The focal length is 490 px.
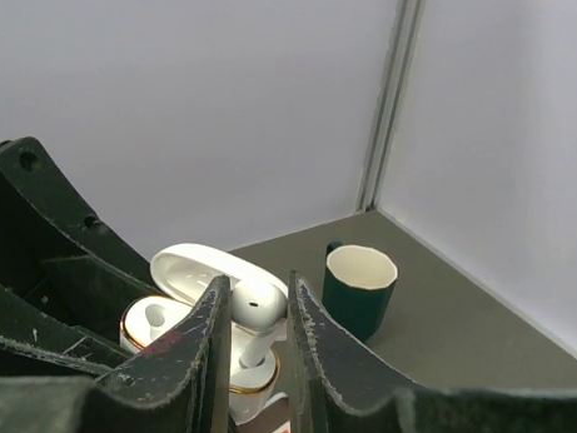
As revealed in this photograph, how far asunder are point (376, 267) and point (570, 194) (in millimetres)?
284

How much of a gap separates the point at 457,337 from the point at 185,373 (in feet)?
2.130

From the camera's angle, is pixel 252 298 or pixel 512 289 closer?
pixel 252 298

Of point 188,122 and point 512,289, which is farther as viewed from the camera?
point 512,289

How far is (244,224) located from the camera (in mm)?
829

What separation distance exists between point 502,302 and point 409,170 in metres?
0.269

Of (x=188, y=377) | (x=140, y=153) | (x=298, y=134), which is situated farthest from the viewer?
(x=298, y=134)

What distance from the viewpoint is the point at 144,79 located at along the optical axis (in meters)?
0.611

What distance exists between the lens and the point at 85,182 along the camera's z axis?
63.5cm

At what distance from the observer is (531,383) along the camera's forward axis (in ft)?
2.002

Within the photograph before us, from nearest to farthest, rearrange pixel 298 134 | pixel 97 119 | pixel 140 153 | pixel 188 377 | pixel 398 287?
1. pixel 188 377
2. pixel 97 119
3. pixel 140 153
4. pixel 398 287
5. pixel 298 134

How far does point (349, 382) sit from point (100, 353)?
0.102m

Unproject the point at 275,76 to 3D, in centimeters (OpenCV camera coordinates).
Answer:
(-1.9, -20.3, 71.8)

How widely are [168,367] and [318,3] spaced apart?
2.293ft

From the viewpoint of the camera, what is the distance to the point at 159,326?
0.521 ft

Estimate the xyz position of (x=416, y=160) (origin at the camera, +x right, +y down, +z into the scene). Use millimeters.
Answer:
(221, -96, 858)

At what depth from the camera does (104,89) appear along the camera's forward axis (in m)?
0.590

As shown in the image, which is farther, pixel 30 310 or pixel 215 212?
pixel 215 212

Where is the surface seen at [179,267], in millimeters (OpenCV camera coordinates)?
(-37, 17, 165)

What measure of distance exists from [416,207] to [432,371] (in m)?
0.348

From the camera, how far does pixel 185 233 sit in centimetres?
76.9

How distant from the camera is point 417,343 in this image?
0.646 metres

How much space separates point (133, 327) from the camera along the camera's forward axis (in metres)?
0.155
